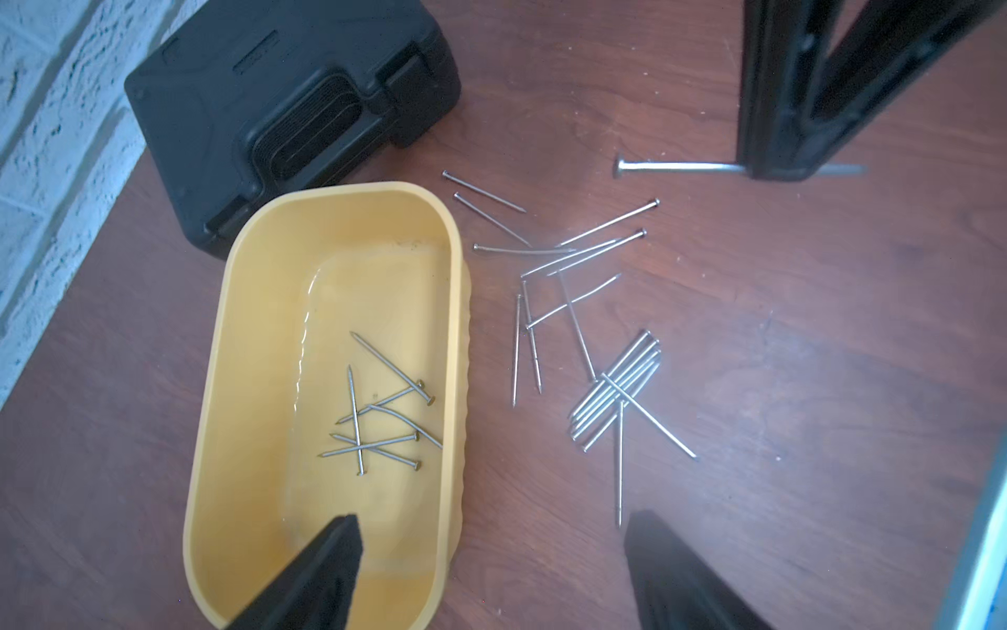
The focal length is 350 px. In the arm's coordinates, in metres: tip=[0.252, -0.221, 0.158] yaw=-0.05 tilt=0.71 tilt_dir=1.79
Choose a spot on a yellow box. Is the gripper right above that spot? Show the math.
Yellow box: at (228, 382)
Spot straight below the gripper: (544, 454)
Gap right in the picture: about -0.194 m
Gap up in the picture: about 0.044 m
Picture right, in the arm's axes = (cos(yaw), sin(yaw)) = (cos(-0.05), sin(-0.05)) = (0.999, -0.050)
Picture up, in the arm's axes = (-sin(yaw), cos(yaw)) = (0.050, 0.999)
Move = gap right * picture right + gap up * picture up = -0.194 * (0.999, -0.050) + 0.044 * (0.050, 0.999) = (-0.192, 0.054) m
New position = tip + move = (0.252, -0.221) + (-0.192, 0.054) = (0.060, -0.167) m
Length of the move = sqrt((-0.192)^2 + 0.054^2) = 0.199 m
Lined up (within 0.02 m)? 0.199 >= 0.02, so no
